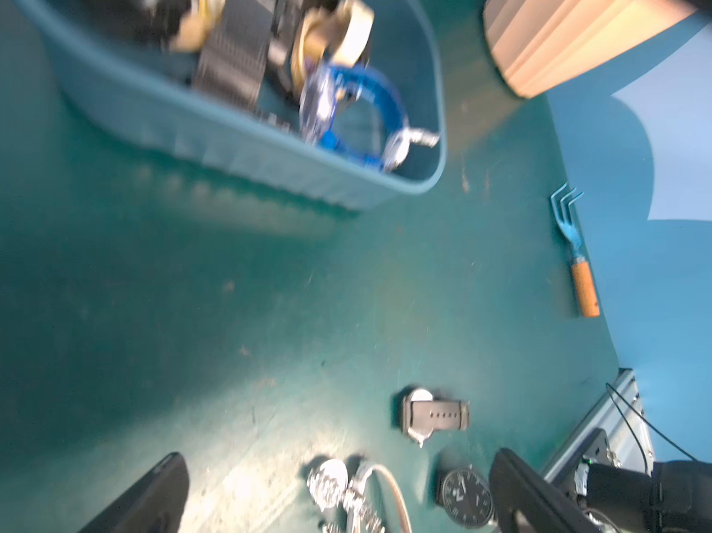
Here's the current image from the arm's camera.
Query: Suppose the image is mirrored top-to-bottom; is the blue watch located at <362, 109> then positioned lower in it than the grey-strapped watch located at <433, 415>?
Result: Yes.
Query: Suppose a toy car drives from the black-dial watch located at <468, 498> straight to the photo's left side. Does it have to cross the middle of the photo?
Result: Yes.
